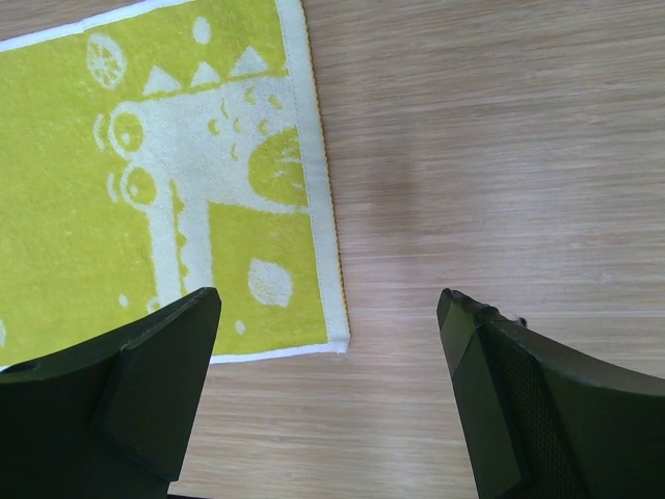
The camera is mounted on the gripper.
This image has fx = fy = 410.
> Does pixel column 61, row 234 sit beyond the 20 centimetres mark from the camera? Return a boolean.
true
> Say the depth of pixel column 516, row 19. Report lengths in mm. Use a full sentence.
The depth of pixel column 516, row 19 is 218 millimetres.
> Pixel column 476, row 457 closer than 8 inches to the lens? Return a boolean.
true
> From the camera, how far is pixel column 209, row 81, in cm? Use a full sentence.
From the viewpoint of this photo, pixel column 209, row 81 is 25.6 centimetres away.
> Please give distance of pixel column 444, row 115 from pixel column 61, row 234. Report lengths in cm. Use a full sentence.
Pixel column 61, row 234 lies at a distance from pixel column 444, row 115 of about 28.6 centimetres.
